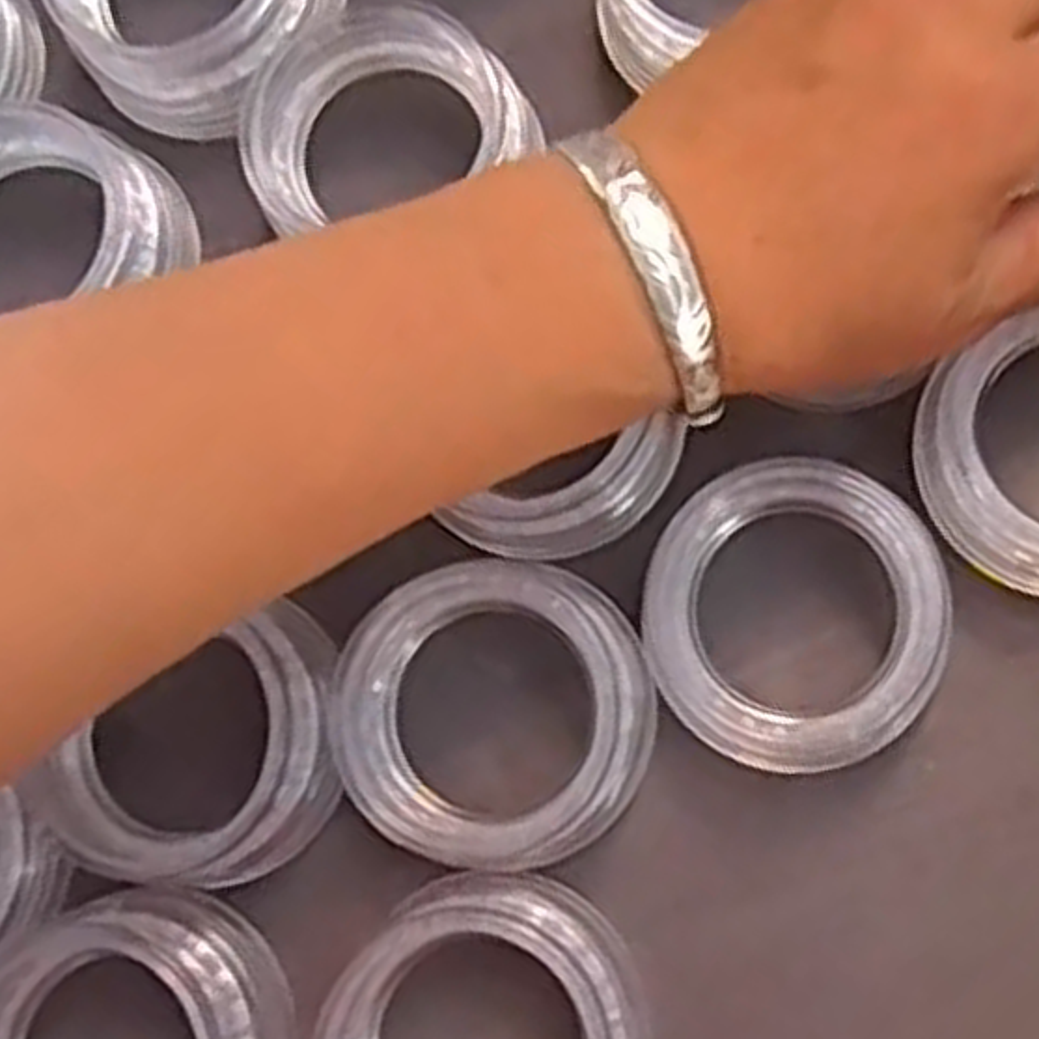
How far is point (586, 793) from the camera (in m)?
0.30
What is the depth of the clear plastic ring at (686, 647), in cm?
30.8
